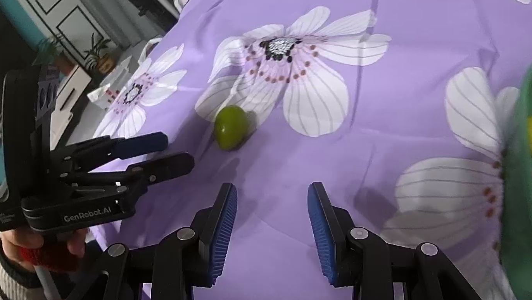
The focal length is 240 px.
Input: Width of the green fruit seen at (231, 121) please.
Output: 33 millimetres.
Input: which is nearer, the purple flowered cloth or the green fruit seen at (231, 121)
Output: The green fruit.
